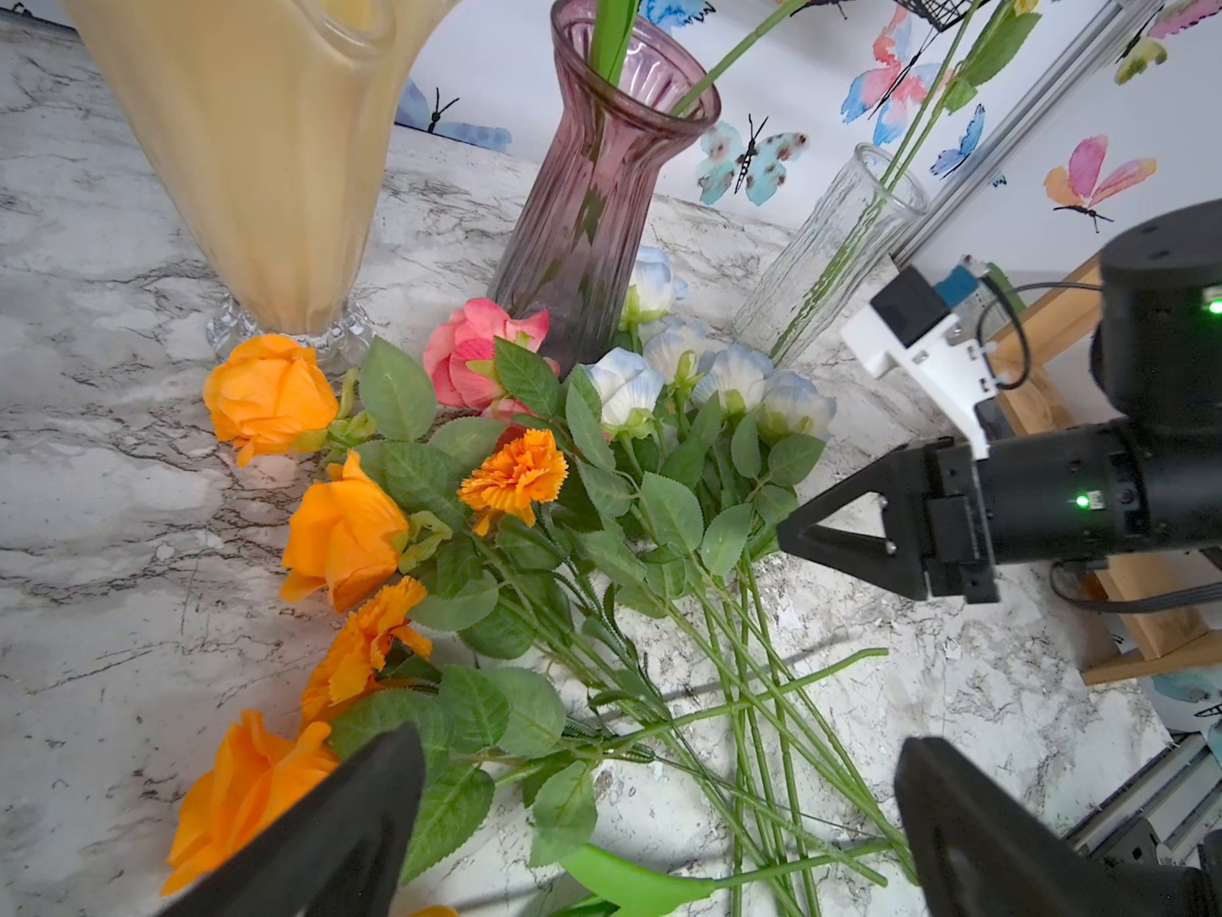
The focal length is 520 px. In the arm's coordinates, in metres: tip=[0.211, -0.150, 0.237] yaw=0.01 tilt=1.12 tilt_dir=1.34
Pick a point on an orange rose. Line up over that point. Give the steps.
Orange rose: at (266, 396)
Going straight down, the gripper lands at: (482, 808)
Offset right in the picture ≈ -0.145 m
Offset up in the picture ≈ 0.171 m
Picture right, in the arm's axes = (cos(yaw), sin(yaw)) = (cos(0.01), sin(0.01)) = (1.000, 0.010)
Picture up, in the arm's axes = (-sin(yaw), cos(yaw)) = (-0.010, 1.000)
Move = offset right × picture right + offset up × picture up = -0.145 × (1.000, 0.010) + 0.171 × (-0.010, 1.000) = (-0.147, 0.170) m
Target = tip + move = (0.211, -0.150) + (-0.147, 0.170) = (0.064, 0.020) m
Distance to move = √((-0.147)² + 0.170²) = 0.225 m
Lined up before the move (within 0.02 m)? 0.225 ≥ 0.02, so no
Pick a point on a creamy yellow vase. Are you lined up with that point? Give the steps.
Creamy yellow vase: at (256, 90)
Going straight down, the gripper lands at: (482, 808)
Offset right in the picture ≈ -0.140 m
Offset up in the picture ≈ 0.195 m
Picture right, in the arm's axes = (cos(yaw), sin(yaw)) = (cos(0.01), sin(0.01)) = (1.000, 0.010)
Picture up, in the arm's axes = (-sin(yaw), cos(yaw)) = (-0.010, 1.000)
Move = offset right × picture right + offset up × picture up = -0.140 × (1.000, 0.010) + 0.195 × (-0.010, 1.000) = (-0.142, 0.194) m
Target = tip + move = (0.211, -0.150) + (-0.142, 0.194) = (0.069, 0.044) m
Distance to move = √((-0.142)² + 0.194²) = 0.240 m
Lined up (within 0.02 m)? 0.240 ≥ 0.02, so no
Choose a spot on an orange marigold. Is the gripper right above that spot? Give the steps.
Orange marigold: at (521, 475)
Going straight down, the gripper lands at: (482, 808)
Offset right in the picture ≈ -0.012 m, ignoring height (the point only appears right of the landing spot because of the viewpoint)
Offset up in the picture ≈ 0.142 m
Picture right, in the arm's axes = (cos(yaw), sin(yaw)) = (cos(0.01), sin(0.01)) = (1.000, 0.010)
Picture up, in the arm's axes = (-sin(yaw), cos(yaw)) = (-0.010, 1.000)
Move = offset right × picture right + offset up × picture up = -0.012 × (1.000, 0.010) + 0.142 × (-0.010, 1.000) = (-0.013, 0.142) m
Target = tip + move = (0.211, -0.150) + (-0.013, 0.142) = (0.198, -0.008) m
Distance to move = √((-0.013)² + 0.142²) = 0.143 m
Lined up (within 0.02 m)? 0.143 ≥ 0.02, so no
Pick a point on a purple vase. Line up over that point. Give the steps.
Purple vase: at (567, 262)
Going straight down, the gripper lands at: (482, 808)
Offset right in the picture ≈ -0.009 m, ignoring height (the point only appears right of the landing spot because of the viewpoint)
Offset up in the picture ≈ 0.279 m
Picture right, in the arm's axes = (cos(yaw), sin(yaw)) = (cos(0.01), sin(0.01)) = (1.000, 0.010)
Picture up, in the arm's axes = (-sin(yaw), cos(yaw)) = (-0.010, 1.000)
Move = offset right × picture right + offset up × picture up = -0.009 × (1.000, 0.010) + 0.279 × (-0.010, 1.000) = (-0.012, 0.279) m
Target = tip + move = (0.211, -0.150) + (-0.012, 0.279) = (0.199, 0.129) m
Distance to move = √((-0.012)² + 0.279²) = 0.279 m
Lined up before the move (within 0.02 m)? 0.279 ≥ 0.02, so no
